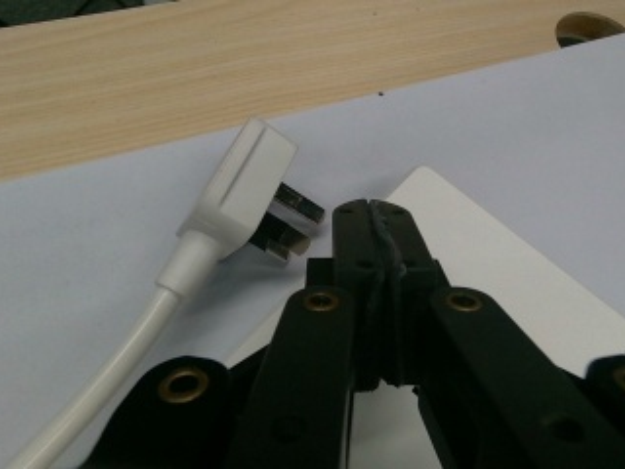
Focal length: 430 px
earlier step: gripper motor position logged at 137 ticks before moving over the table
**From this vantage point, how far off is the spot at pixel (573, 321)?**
0.107 metres.

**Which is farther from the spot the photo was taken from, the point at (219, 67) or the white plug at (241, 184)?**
The point at (219, 67).

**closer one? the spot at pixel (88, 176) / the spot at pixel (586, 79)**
The spot at pixel (88, 176).

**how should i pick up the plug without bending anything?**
grip its body, not the prongs

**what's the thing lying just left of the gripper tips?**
it's a white power plug with its cord attached.

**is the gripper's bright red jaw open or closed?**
the jaws are black, not red, and they're closed

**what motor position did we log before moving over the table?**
137 ticks

